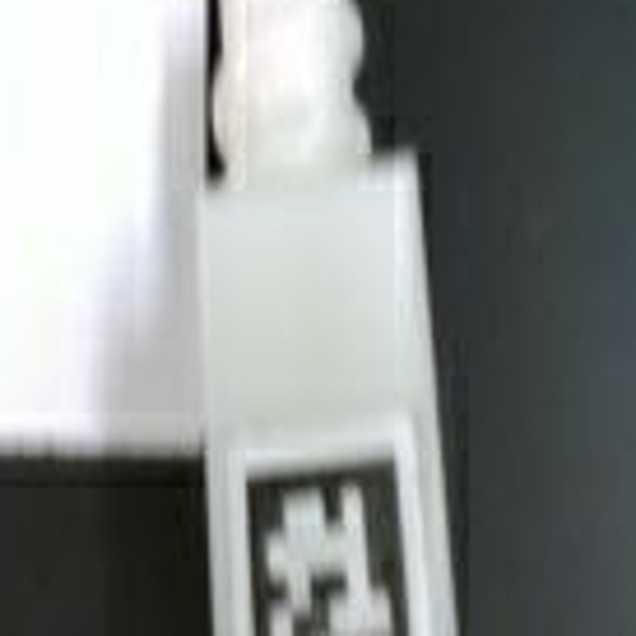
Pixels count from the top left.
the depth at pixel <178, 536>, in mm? That's 116 millimeters.
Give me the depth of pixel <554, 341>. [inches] 5.1 inches.
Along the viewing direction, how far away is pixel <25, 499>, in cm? I'd estimate 11.4 centimeters.
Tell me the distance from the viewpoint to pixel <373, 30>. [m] That's 0.135 meters.
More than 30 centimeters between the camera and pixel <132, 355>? No.
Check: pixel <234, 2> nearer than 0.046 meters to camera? No.
